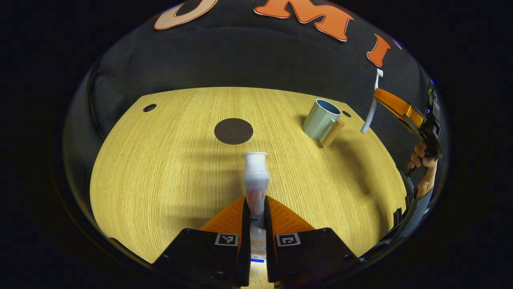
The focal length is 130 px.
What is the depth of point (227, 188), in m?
0.218
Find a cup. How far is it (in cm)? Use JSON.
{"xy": [323, 117], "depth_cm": 28.2}
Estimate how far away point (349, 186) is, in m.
0.250
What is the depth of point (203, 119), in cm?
33.6
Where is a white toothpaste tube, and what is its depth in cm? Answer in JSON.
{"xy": [257, 176], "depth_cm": 12.7}
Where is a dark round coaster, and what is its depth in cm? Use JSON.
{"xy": [234, 129], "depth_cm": 31.9}
